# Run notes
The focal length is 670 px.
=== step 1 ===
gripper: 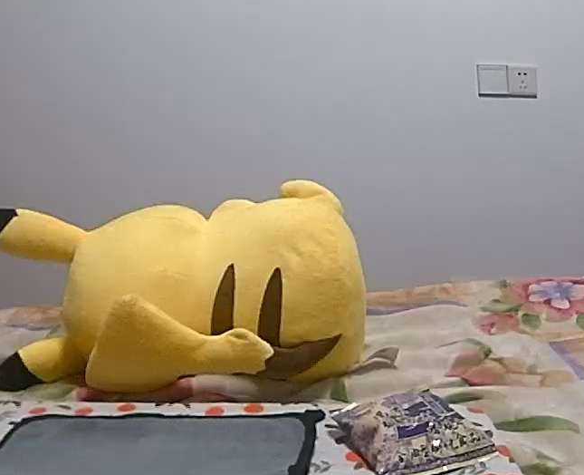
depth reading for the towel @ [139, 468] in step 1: 54 centimetres
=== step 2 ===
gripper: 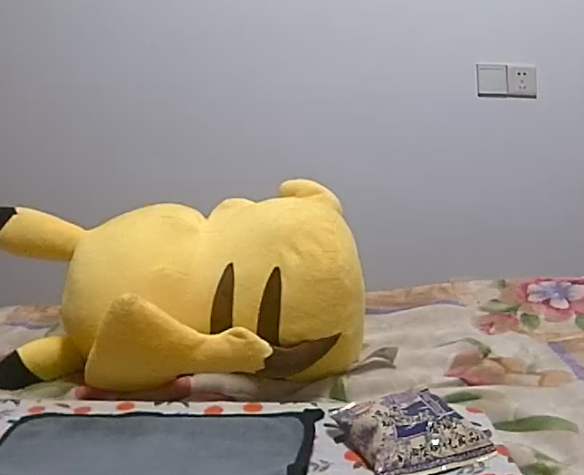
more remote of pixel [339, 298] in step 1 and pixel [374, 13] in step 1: pixel [374, 13] in step 1
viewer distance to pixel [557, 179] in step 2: 183 centimetres
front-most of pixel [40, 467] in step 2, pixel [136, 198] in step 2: pixel [40, 467] in step 2
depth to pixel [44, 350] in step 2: 87 centimetres
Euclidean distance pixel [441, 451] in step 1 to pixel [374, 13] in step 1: 150 centimetres
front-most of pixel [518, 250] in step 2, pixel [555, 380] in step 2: pixel [555, 380] in step 2
